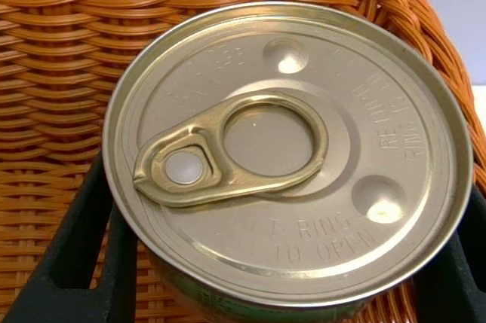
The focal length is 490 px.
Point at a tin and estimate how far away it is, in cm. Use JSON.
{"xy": [265, 149], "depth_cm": 9.7}
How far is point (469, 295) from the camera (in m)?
0.082
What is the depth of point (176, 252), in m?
0.087
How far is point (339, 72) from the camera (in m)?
0.105
